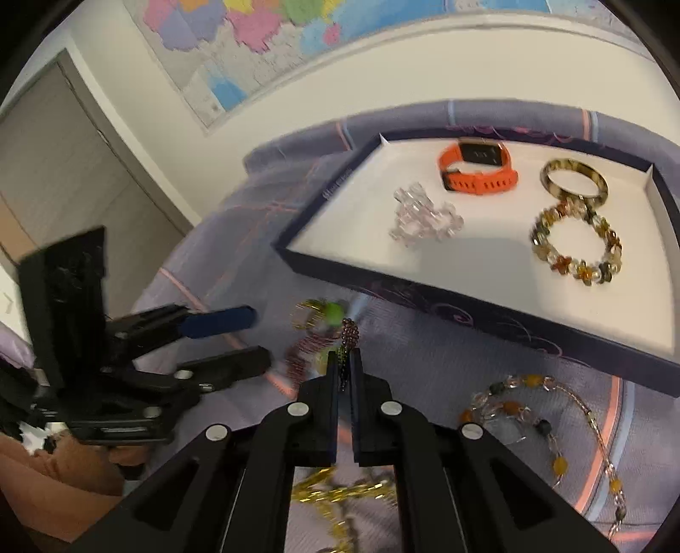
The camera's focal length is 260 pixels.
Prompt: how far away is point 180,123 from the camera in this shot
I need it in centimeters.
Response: I'd say 56.9 cm.

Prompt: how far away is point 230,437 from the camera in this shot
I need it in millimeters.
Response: 63 mm, roughly.

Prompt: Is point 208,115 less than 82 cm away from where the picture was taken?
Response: Yep

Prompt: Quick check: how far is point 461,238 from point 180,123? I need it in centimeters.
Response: Looks like 86.8 cm.

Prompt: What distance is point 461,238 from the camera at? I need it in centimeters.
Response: The depth is 15.7 cm.

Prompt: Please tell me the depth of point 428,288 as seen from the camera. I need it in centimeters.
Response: About 11.6 cm.

